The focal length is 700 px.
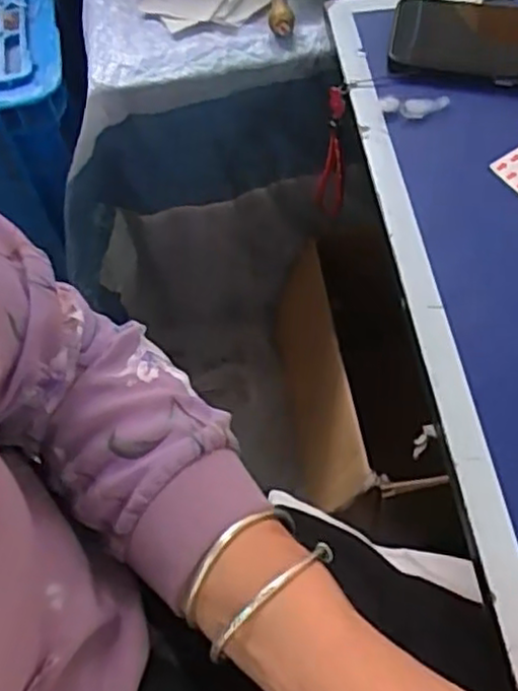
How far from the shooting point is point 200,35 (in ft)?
1.789

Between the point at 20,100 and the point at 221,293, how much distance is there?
31.2 cm

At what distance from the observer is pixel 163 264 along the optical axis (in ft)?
2.421

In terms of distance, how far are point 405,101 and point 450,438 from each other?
0.236 meters

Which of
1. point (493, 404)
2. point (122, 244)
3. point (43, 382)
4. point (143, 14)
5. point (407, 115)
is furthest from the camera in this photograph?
point (122, 244)

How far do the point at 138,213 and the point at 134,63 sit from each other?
0.169 meters

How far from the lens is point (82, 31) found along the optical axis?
0.571 m

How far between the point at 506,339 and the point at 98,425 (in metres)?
0.230

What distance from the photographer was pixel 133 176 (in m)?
0.642

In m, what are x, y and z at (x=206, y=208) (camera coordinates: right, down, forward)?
(-0.051, -0.134, 0.666)

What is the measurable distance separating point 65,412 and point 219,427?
0.080 metres

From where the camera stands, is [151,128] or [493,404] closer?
[493,404]

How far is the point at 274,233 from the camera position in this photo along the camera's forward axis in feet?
2.258

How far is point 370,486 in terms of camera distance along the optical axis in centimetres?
62.3

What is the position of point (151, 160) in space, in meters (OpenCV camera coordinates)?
(-0.098, -0.169, 0.622)

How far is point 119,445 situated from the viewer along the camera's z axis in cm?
35.8

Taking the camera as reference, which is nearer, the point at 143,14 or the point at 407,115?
the point at 407,115

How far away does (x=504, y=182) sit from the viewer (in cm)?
44.3

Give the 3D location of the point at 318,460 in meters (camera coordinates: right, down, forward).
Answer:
(0.058, 0.106, 0.686)

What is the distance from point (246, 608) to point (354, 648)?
0.168ft

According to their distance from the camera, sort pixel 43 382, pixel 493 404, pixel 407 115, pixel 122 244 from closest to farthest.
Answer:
pixel 43 382, pixel 493 404, pixel 407 115, pixel 122 244

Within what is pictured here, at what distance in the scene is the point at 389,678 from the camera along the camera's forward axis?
0.276 metres

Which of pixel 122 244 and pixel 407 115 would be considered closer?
pixel 407 115
